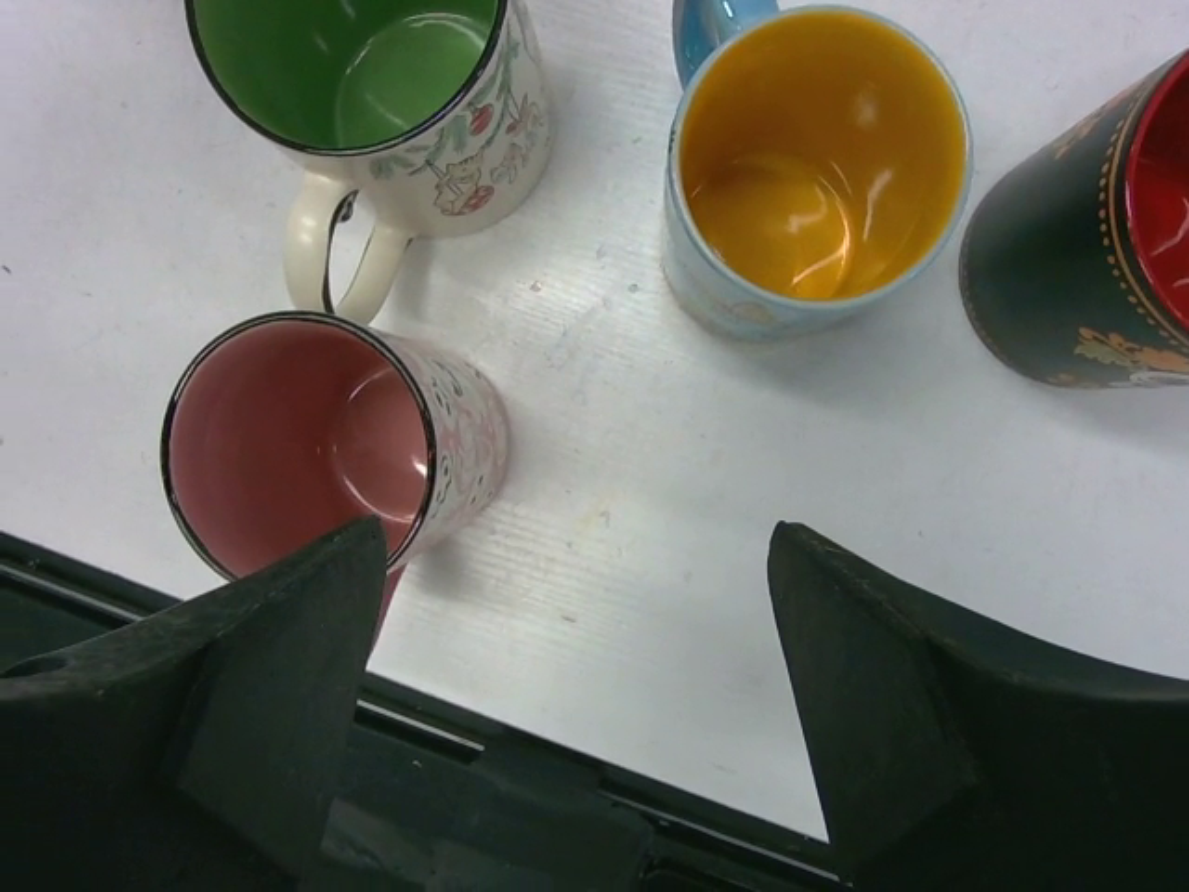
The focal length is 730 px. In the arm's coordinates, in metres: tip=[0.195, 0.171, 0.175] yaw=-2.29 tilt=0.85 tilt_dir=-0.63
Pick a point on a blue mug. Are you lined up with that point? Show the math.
Blue mug: at (820, 166)
Where the gripper would land if lowered vertically: (620, 475)
Offset right in the picture ≈ 0.080 m
Offset up in the picture ≈ 0.127 m
Picture right, in the arm's axes = (cos(yaw), sin(yaw)) = (cos(-2.29), sin(-2.29)) = (-0.659, -0.752)
Picture up, in the arm's axes = (-sin(yaw), cos(yaw)) = (0.752, -0.659)
Move = offset right × picture right + offset up × picture up = 0.080 × (-0.659, -0.752) + 0.127 × (0.752, -0.659) = (0.043, -0.144) m
Goal = tip + move = (0.195, 0.171) + (0.043, -0.144) = (0.238, 0.027) m
Length of the move = √(0.043² + (-0.144)²) = 0.150 m
Lined up (within 0.02 m)? 0.150 ≥ 0.02, so no
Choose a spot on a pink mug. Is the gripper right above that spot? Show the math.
Pink mug: at (311, 422)
Where the gripper would land if lowered vertically: (620, 475)
Offset right in the picture ≈ -0.125 m
Offset up in the picture ≈ 0.022 m
Picture right, in the arm's axes = (cos(yaw), sin(yaw)) = (cos(-2.29), sin(-2.29)) = (-0.659, -0.752)
Picture up, in the arm's axes = (-sin(yaw), cos(yaw)) = (0.752, -0.659)
Move = offset right × picture right + offset up × picture up = -0.125 × (-0.659, -0.752) + 0.022 × (0.752, -0.659) = (0.099, 0.080) m
Goal = tip + move = (0.195, 0.171) + (0.099, 0.080) = (0.294, 0.251) m
Length of the move = √(0.099² + 0.080²) = 0.127 m
Lined up (within 0.02 m)? 0.127 ≥ 0.02, so no
